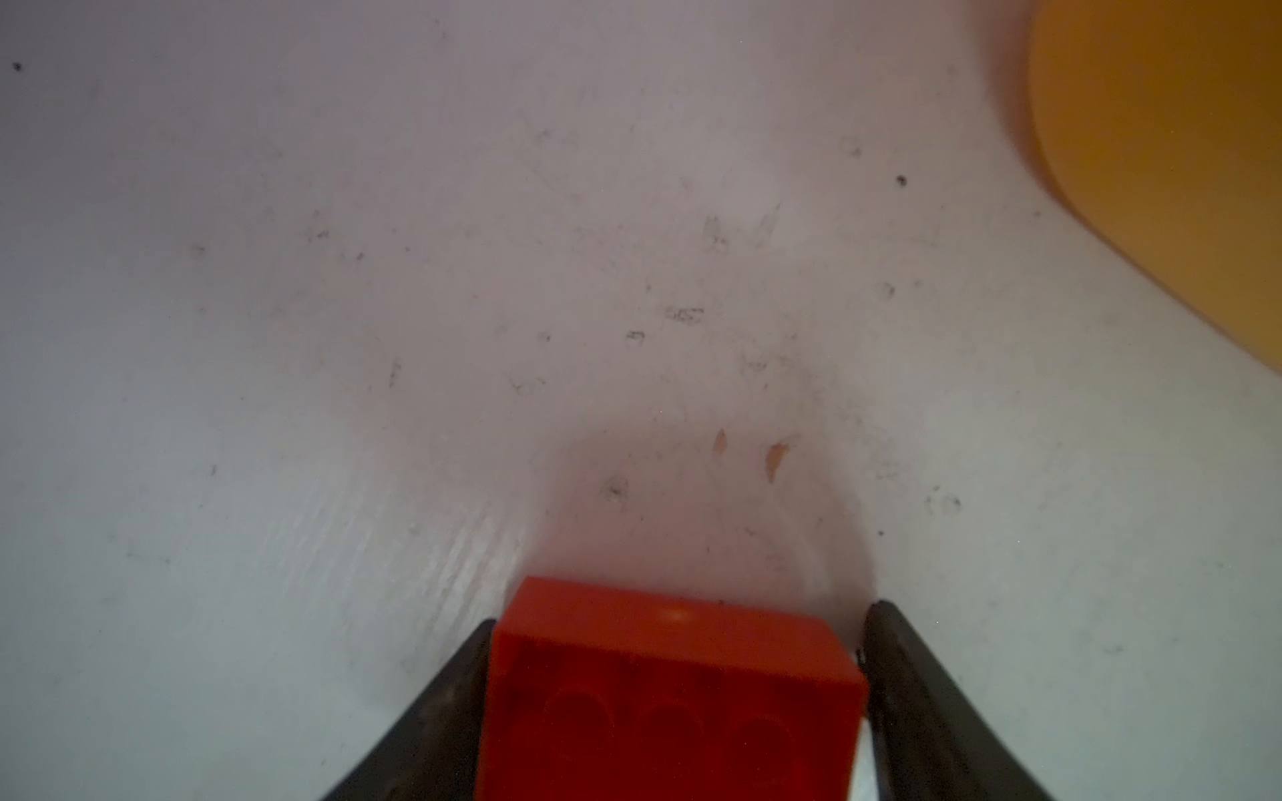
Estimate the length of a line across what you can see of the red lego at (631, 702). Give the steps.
Physical size ≈ 5.9 cm
Opposite edges: (487, 687), (858, 727)
Size in the image = √((858 − 487)² + (727 − 687)²) = 373 px
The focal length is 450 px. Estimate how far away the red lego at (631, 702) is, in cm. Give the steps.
Depth = focal length × physical size ÷ size in the image = 450 × 5.9 ÷ 373 = 7.1 cm
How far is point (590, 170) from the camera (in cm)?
9.2
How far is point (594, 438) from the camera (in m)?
0.096
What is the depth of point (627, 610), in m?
0.088
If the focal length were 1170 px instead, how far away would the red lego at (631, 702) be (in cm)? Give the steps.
Depth = focal length × physical size ÷ size in the image = 1170 × 5.9 ÷ 373 = 18.5 cm
